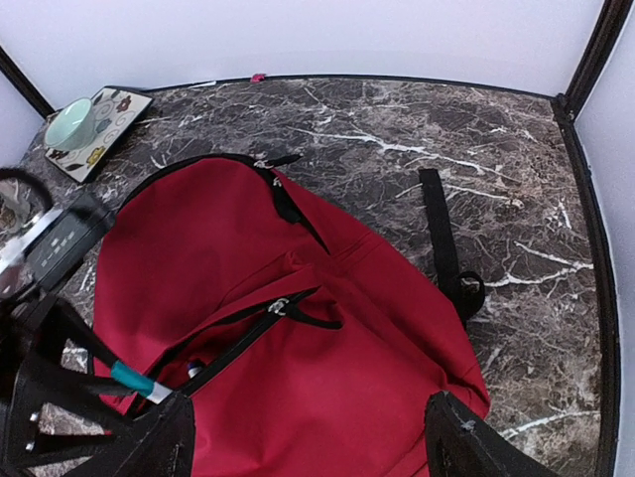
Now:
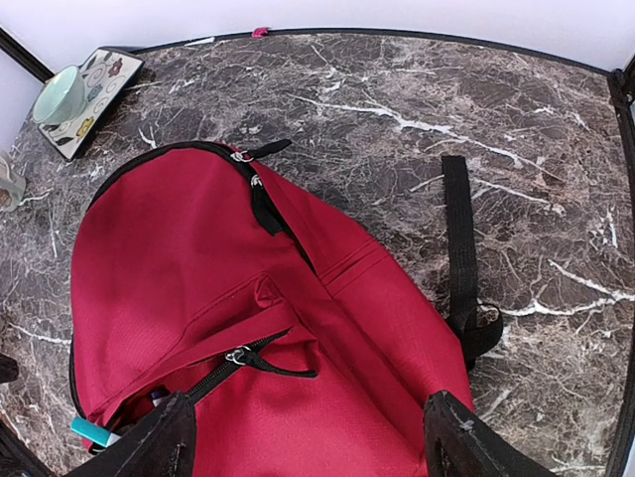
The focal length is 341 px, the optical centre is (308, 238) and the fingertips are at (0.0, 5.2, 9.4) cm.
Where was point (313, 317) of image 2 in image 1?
[332, 284]
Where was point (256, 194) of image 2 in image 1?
[277, 193]
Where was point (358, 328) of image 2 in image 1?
[368, 298]
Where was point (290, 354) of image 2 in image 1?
[318, 310]
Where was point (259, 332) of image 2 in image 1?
[295, 286]
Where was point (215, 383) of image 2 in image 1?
[259, 332]
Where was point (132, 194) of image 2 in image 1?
[164, 197]
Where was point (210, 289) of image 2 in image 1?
[242, 267]
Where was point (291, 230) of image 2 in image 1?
[307, 220]
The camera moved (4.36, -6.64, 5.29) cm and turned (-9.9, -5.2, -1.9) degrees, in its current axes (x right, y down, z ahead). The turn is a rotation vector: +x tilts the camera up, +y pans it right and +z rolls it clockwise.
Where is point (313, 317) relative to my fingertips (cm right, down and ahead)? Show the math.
Match in image 1: (332, 284)
Lens distortion: small
Without the rotation = (332, 284) rotated by (9.9, 5.2, 1.9) degrees = (363, 226)
Disparity in y = 226 - 317 = -91 px
Pixels from centre = 226 - 238 = -12 px
Depth = (focal length * move down - pixels from centre * move ahead) / disparity = (341 * (-6.64) - (-12) * 5.29) / (-91) = (-2264.24 - (-63.48)) / (-91) = -2200.76 / (-91) = 24.2 cm
Right of the camera = (x - centre x) * depth / focal length = (313 - 308) * 24.2 / 341 = 0.4 cm
Down from the camera = (y - centre y) * depth / focal length = (317 - 238) * 24.2 / 341 = 5.6 cm
Offset = (right, down, depth) - fingertips = (0.4, 5.6, 24.2) - (0.0, 5.2, 9.4) = (0.4, 0.4, 14.8) cm
Between the fingers? no
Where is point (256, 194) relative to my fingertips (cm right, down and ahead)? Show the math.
Match in image 1: (277, 193)
Lens distortion: small
Without the rotation = (277, 193) rotated by (9.9, 5.2, 1.9) degrees = (310, 131)
Disparity in y = 131 - 194 = -63 px
Pixels from centre = 131 - 238 = -107 px
Depth = (focal length * move down - pixels from centre * move ahead) / disparity = (341 * (-6.64) - (-107) * 5.29) / (-63) = (-2264.24 - (-566.03)) / (-63) = -1698.21 / (-63) = 27.0 cm
Right of the camera = (x - centre x) * depth / focal length = (256 - 308) * 27.0 / 341 = -4.1 cm
Down from the camera = (y - centre y) * depth / focal length = (194 - 238) * 27.0 / 341 = -3.5 cm
Offset = (right, down, depth) - fingertips = (-4.1, -3.5, 27.0) - (0.0, 5.2, 9.4) = (-4.1, -8.7, 17.6) cm
Between the fingers? no
